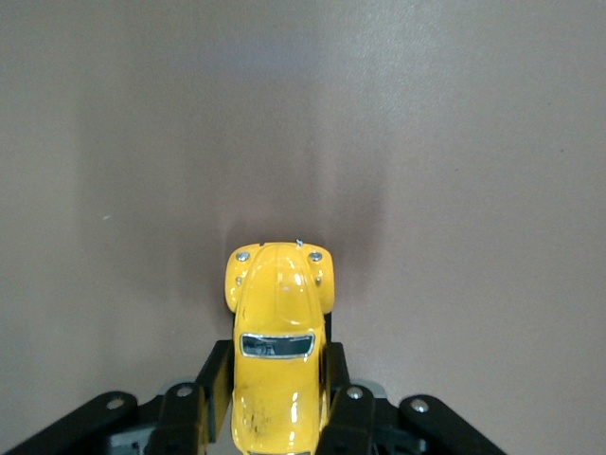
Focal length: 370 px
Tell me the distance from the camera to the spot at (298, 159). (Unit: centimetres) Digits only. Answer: 16.7
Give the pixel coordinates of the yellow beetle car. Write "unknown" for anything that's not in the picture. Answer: (276, 342)
